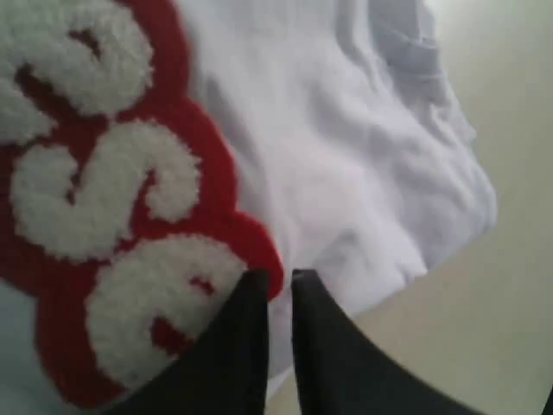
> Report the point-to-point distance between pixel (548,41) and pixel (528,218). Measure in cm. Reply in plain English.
The distance is about 17.6 cm.
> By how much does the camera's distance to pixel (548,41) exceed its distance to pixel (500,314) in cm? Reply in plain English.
6.8 cm, approximately.
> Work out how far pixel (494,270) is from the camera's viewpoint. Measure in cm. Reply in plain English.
Around 34.3 cm.
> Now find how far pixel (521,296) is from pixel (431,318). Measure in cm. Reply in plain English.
That's roughly 13.5 cm.
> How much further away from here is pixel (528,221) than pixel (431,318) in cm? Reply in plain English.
That's about 9.3 cm.
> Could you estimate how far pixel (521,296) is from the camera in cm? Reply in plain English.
37.1 cm or so.
